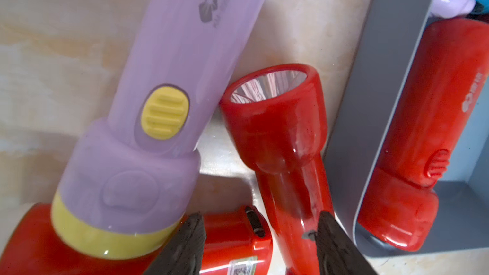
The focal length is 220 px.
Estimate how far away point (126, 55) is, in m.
0.095
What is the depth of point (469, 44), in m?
0.109
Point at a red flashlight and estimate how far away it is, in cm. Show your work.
Position in the image: (454, 57)
Opposite edges: (387, 242), (468, 19)
Size in pixels = sqrt((468 - 387)**2 + (242 - 19)**2) = 237 px
Physical size ~ 11.7 cm
Distance = focal length * physical size / size in pixels = 220 * 11.7 / 237 = 10.9 cm
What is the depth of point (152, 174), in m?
0.070
